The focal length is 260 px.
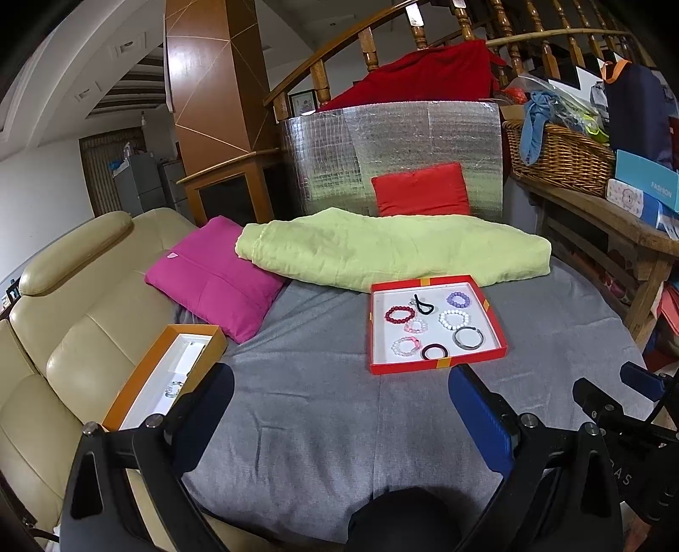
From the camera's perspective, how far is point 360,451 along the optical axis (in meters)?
0.339

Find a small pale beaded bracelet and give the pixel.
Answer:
(174, 389)

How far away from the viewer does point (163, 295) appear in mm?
670

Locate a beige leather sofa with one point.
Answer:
(64, 340)

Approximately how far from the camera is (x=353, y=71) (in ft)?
10.247

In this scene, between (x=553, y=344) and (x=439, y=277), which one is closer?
(x=553, y=344)

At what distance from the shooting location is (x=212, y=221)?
80.7 centimetres

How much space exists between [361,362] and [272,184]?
92.3 centimetres

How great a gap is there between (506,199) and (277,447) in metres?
1.330

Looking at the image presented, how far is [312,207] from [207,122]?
66.0 cm

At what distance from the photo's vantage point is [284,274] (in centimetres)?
68.9

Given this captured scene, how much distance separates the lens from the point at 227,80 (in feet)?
2.387

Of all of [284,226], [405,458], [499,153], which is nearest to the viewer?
[405,458]

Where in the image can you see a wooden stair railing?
[326,51]

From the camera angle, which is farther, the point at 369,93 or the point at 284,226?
the point at 369,93

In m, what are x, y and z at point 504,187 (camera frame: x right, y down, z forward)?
(0.797, -0.496, 0.994)

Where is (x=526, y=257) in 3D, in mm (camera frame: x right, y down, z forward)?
(510, -93, 572)

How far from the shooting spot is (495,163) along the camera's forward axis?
2.964ft

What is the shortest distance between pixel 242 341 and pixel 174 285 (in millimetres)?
257

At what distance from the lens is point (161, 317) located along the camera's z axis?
63.6 cm
